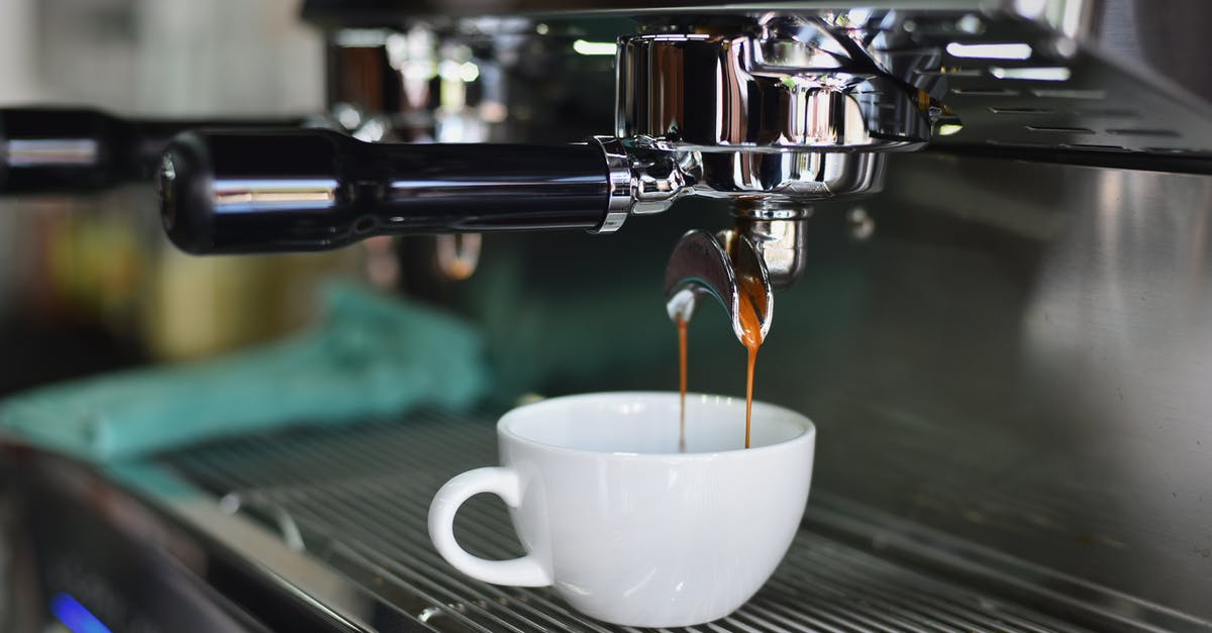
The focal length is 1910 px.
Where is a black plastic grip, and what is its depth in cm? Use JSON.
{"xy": [366, 188], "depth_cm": 46.3}
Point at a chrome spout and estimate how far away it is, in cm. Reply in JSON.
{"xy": [717, 278], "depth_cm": 53.3}
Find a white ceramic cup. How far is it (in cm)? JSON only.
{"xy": [640, 502], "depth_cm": 51.5}
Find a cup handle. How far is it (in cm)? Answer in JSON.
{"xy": [457, 553], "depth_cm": 52.9}
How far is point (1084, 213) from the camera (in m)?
0.578
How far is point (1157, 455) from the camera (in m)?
0.565
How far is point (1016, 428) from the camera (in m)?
0.605
